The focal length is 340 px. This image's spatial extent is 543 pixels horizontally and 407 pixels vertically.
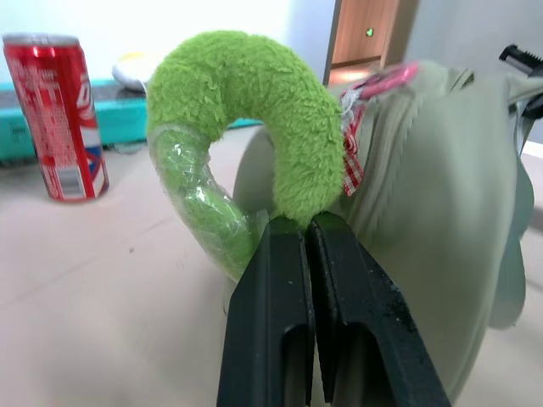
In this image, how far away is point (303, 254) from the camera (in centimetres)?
7.3

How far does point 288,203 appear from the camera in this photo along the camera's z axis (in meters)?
0.092

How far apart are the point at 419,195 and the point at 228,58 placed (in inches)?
2.63

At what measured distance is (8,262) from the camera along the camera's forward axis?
0.242 m

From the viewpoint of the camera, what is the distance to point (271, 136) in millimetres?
100

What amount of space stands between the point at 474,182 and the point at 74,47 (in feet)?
1.020

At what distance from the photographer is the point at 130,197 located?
332mm

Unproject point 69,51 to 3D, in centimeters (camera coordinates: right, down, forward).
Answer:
(-16.3, -12.3, 26.7)

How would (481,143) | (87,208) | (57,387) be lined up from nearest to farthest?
1. (481,143)
2. (57,387)
3. (87,208)

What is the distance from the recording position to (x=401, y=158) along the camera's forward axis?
97 millimetres

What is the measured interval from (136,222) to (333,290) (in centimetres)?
26.7

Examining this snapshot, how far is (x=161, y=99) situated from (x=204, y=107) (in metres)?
0.013

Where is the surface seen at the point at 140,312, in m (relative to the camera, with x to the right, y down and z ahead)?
(-0.084, 0.070, 0.212)

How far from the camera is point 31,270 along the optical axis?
0.777ft

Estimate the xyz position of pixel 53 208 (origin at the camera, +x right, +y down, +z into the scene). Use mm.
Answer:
(-202, 5, 306)

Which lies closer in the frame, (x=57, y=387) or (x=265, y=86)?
(x=265, y=86)

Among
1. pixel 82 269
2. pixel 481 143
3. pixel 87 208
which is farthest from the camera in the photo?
pixel 87 208

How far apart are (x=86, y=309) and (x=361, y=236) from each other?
0.189m

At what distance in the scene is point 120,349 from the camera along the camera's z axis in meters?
0.188

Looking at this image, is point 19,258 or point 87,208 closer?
point 19,258

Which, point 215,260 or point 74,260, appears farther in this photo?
point 74,260

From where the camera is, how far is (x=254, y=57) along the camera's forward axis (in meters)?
0.095

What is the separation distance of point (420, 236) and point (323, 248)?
0.034 m
